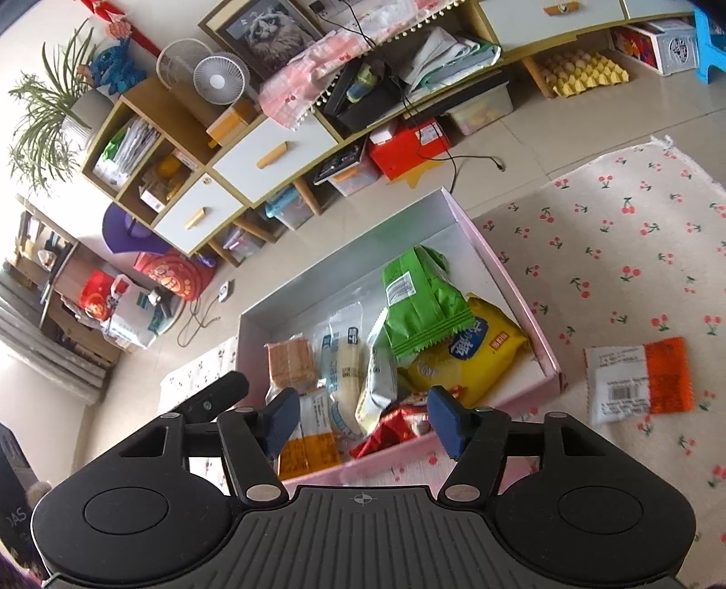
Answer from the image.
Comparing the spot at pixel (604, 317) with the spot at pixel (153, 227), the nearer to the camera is the spot at pixel (604, 317).
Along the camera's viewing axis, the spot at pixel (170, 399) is 46.7 cm out.
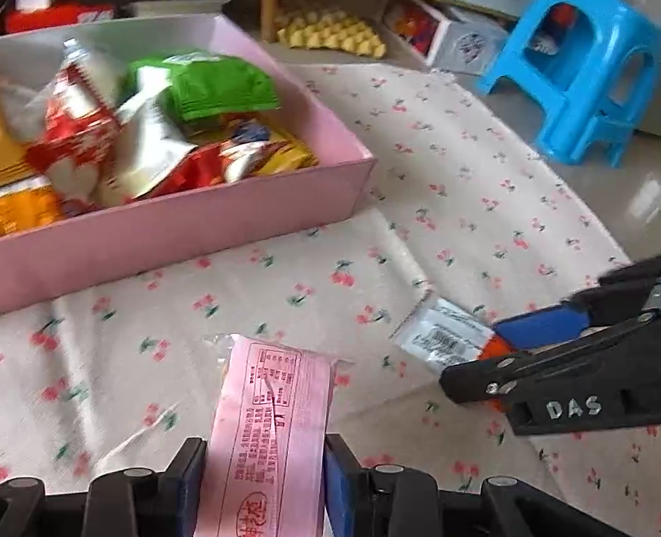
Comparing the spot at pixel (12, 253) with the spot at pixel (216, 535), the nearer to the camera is the spot at pixel (216, 535).
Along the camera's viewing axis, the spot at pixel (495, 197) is 37.7 cm out.
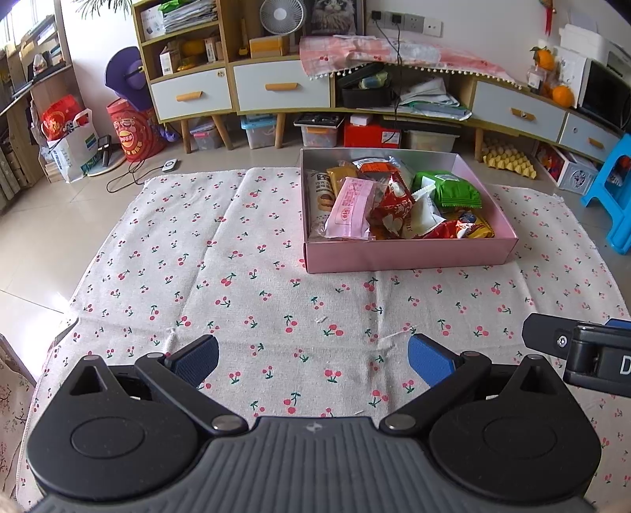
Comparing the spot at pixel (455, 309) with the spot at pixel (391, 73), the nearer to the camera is the spot at pixel (455, 309).
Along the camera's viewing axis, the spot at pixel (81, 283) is 31.5 cm out.
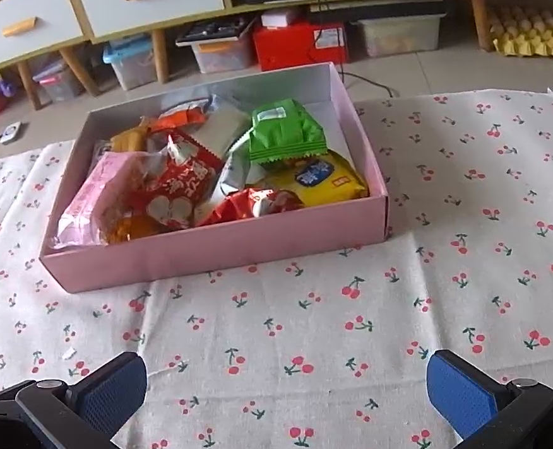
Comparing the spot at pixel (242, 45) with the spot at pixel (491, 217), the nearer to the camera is the spot at pixel (491, 217).
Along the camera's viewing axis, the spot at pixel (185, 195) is 34.5 cm out.
